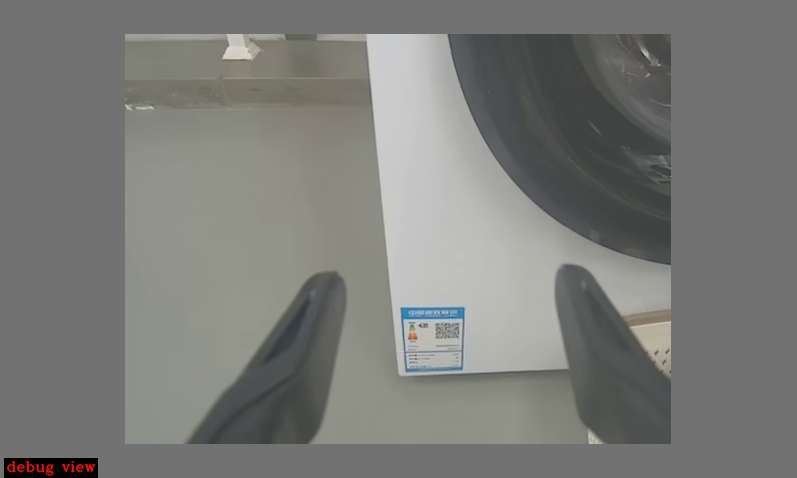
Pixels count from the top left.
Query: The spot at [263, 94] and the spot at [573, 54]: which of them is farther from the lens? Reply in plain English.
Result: Between the spot at [573, 54] and the spot at [263, 94], the one that lies farther from the camera is the spot at [263, 94].
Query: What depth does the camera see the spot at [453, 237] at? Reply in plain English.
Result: The spot at [453, 237] lies at roughly 18.2 inches from the camera.
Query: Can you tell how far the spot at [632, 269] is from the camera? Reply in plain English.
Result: The z-distance from the camera to the spot at [632, 269] is 19.0 inches.
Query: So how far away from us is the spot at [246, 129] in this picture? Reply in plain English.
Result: As far as I can tell, the spot at [246, 129] is 42.2 inches from the camera.
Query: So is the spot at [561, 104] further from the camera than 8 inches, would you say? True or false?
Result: true
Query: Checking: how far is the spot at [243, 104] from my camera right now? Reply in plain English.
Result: The image puts the spot at [243, 104] at a depth of 44.2 inches.
